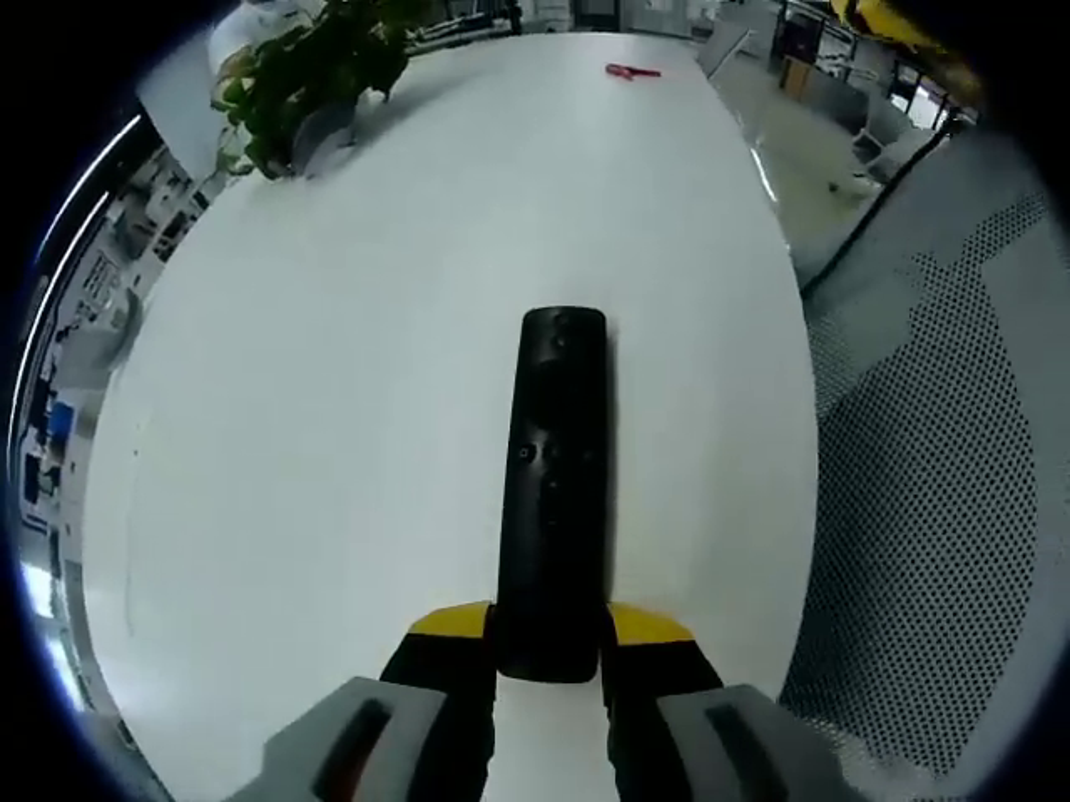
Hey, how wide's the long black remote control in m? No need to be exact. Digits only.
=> 0.03
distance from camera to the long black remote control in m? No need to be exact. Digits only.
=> 0.10
